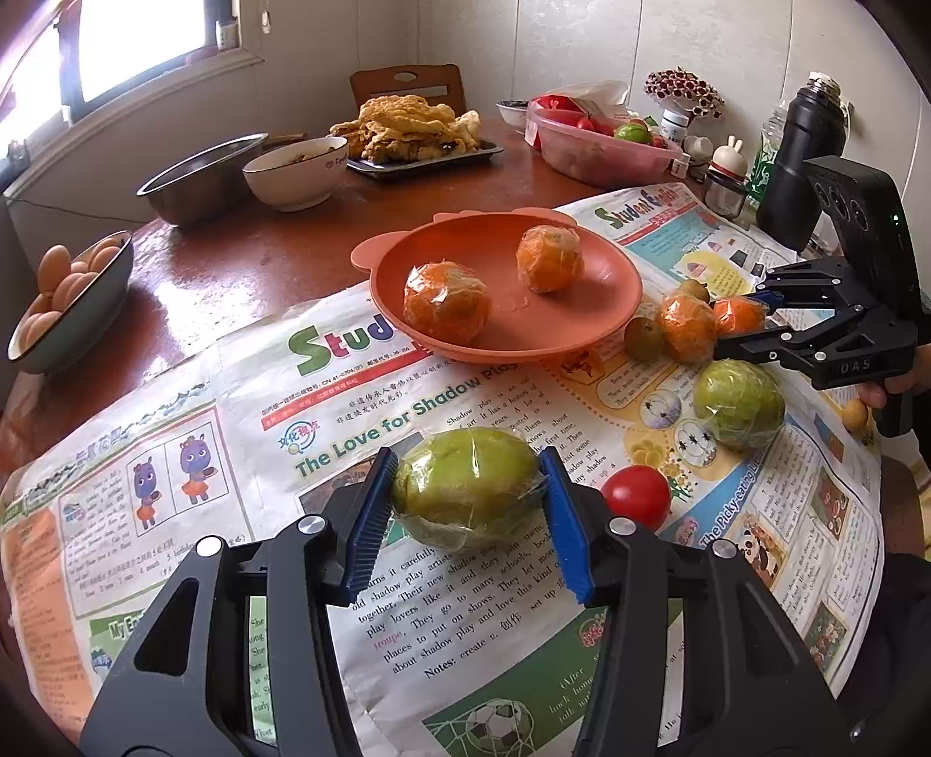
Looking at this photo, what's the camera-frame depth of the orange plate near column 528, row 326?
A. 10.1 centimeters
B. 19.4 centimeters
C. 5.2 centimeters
B
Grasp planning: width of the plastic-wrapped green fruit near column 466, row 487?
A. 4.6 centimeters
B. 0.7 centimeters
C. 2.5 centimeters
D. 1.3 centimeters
A
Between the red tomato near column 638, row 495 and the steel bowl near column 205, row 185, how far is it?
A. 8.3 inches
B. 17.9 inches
B
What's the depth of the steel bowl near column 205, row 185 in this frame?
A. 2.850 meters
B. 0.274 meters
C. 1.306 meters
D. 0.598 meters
B
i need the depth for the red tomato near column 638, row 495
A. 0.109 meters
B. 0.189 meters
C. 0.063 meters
A
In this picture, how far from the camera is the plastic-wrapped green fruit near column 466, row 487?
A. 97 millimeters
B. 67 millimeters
A
